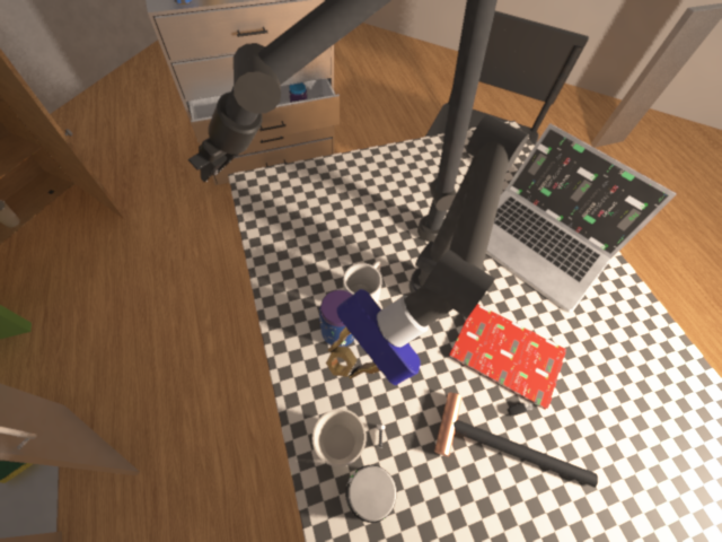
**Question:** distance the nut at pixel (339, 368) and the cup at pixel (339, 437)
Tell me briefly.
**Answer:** I'd say 0.203m.

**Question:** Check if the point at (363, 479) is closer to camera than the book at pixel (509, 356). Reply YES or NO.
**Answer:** YES

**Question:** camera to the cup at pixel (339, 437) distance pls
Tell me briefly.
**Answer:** Estimated at 0.701m.

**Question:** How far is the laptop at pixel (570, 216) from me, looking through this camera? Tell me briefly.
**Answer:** It's 0.959m away.

